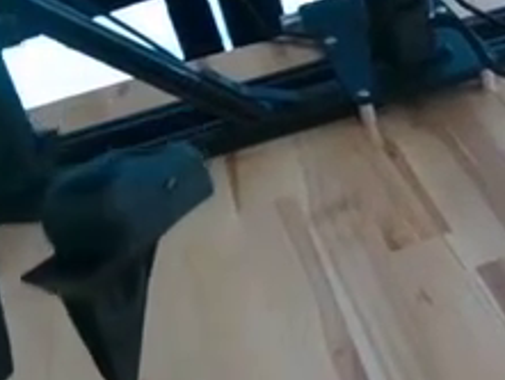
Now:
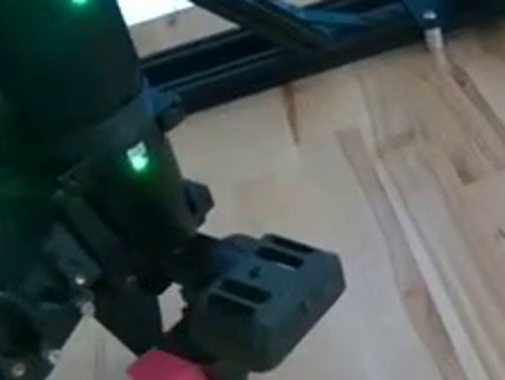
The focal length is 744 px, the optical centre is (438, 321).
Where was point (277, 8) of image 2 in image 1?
[217, 82]
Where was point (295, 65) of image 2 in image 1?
[237, 135]
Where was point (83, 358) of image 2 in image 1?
out of view
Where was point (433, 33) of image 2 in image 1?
[366, 108]
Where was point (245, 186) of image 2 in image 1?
[190, 248]
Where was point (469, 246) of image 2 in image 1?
[394, 307]
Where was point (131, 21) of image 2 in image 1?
[82, 90]
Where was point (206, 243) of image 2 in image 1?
moved
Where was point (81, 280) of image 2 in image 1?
moved
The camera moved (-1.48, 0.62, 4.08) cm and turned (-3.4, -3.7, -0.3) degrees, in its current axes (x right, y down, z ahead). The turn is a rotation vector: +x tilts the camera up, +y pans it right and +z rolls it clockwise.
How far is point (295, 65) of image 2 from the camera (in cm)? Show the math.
Match in image 1: (237, 135)
Lens distortion: small
With the camera's turn undone = (237, 135) rotated by (3.4, 3.7, 0.3) degrees = (286, 90)
Disparity in y = 90 - 65 = 25 px
Pixels from centre = 90 - 321 = -231 px
Depth = (focal length * move down - pixels from centre * move ahead) / disparity = (744 * 0.62 - (-231) * 4.08) / 25 = (461.28 - (-942.48)) / 25 = 1403.76 / 25 = 56.2 cm
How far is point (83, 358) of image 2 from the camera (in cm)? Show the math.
Match in image 1: out of view, so can't triangulate
Estimated depth ~ 41.0 cm
